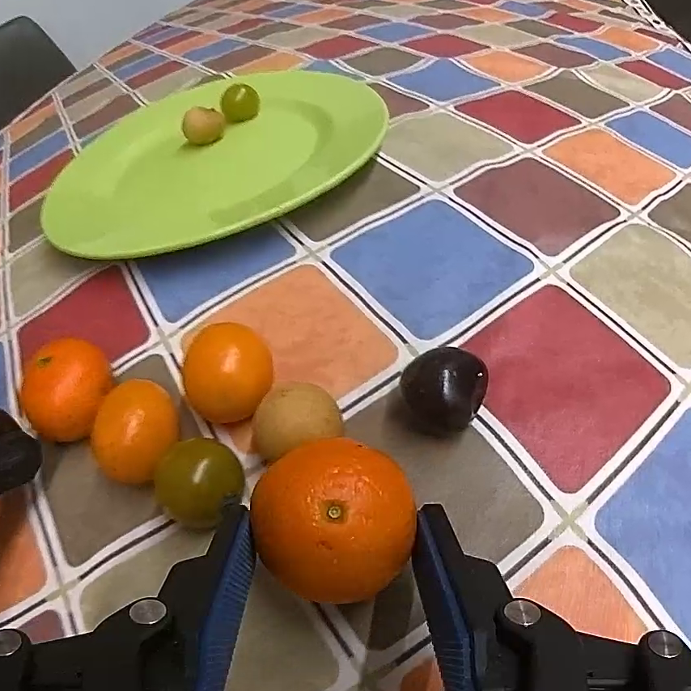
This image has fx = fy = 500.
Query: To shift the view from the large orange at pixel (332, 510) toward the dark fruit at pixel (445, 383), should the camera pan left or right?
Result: right
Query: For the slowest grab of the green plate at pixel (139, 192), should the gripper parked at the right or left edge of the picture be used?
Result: right
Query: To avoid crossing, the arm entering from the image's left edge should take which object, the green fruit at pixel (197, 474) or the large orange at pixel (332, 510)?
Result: the green fruit
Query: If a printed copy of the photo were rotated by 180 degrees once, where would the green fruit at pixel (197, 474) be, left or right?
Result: right
